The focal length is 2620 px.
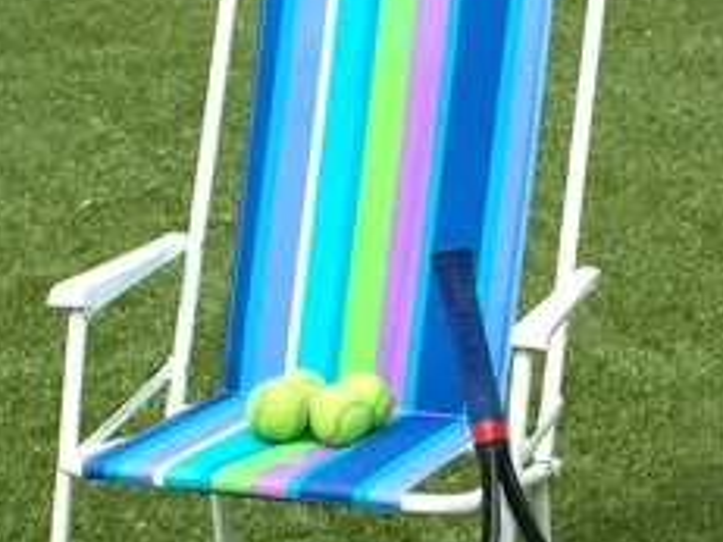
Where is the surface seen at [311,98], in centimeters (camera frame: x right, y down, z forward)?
(-8, -27, 415)

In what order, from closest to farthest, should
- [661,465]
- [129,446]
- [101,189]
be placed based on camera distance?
[129,446], [661,465], [101,189]

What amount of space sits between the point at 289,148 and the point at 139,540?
33.7 inches

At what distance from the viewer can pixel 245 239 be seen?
4.15 m

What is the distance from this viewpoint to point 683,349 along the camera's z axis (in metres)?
5.61

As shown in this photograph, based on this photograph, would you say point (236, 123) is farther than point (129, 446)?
Yes

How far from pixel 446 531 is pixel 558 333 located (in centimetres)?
103

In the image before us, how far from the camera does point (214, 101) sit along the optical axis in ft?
13.7

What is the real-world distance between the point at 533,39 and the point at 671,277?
6.87ft

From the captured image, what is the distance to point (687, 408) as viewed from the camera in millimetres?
5295

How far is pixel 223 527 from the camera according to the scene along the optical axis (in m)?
4.14

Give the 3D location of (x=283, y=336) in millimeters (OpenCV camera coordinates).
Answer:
(-123, 103, 4099)

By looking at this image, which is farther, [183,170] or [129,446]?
[183,170]

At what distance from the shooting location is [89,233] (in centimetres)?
635

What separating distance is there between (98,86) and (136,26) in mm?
600

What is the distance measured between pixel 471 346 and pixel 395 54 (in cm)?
83

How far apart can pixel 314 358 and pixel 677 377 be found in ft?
5.13

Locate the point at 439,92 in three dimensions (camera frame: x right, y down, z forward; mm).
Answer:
(121, -277, 4096)

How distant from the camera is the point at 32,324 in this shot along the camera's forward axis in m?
5.68

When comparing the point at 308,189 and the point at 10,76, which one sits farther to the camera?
the point at 10,76

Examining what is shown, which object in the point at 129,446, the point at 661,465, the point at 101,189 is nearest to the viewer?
the point at 129,446

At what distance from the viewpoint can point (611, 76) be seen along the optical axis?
299 inches

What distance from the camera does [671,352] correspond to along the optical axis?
18.4ft
